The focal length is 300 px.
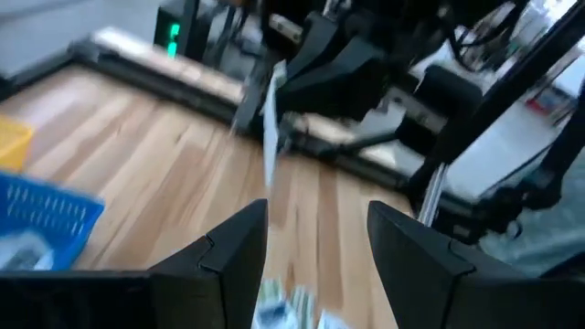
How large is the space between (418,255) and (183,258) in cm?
5.5

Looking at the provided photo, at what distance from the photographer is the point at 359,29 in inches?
8.17

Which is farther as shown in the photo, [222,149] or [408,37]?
[222,149]

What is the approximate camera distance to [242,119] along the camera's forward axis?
1.914 ft

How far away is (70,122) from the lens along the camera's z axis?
1.437ft

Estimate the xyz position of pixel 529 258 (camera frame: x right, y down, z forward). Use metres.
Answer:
(1.515, 0.588, 1.885)

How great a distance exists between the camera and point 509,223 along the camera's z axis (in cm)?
70.1

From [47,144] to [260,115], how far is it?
34.3 centimetres

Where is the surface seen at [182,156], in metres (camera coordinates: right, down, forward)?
(-0.183, -0.017, 0.482)

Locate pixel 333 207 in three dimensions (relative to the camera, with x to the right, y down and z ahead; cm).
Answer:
(7.1, 7.5, 54.2)

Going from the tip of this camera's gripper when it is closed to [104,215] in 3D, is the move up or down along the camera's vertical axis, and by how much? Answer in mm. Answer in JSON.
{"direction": "down", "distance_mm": 40}

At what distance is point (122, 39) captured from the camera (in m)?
0.644

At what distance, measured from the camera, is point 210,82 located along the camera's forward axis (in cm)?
66.3

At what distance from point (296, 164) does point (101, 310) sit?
55.7 cm

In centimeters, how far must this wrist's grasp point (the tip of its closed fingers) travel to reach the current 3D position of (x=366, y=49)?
13.2

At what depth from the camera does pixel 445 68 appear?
188mm

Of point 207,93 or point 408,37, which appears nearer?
point 408,37

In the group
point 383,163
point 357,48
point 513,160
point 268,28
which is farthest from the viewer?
point 513,160

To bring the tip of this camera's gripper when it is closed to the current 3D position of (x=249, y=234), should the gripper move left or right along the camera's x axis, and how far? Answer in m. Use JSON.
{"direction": "left", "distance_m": 0.022}

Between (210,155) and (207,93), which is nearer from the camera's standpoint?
(210,155)

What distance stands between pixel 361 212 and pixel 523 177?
40.9cm

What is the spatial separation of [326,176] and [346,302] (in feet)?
0.835

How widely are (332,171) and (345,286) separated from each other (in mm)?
252

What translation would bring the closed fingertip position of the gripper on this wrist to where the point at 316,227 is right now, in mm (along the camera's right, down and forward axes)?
(27, 81, 381)

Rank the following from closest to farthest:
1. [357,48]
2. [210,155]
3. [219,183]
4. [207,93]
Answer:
[357,48] → [219,183] → [210,155] → [207,93]

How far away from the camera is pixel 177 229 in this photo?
38.7cm

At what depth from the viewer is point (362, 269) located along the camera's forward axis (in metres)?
0.466
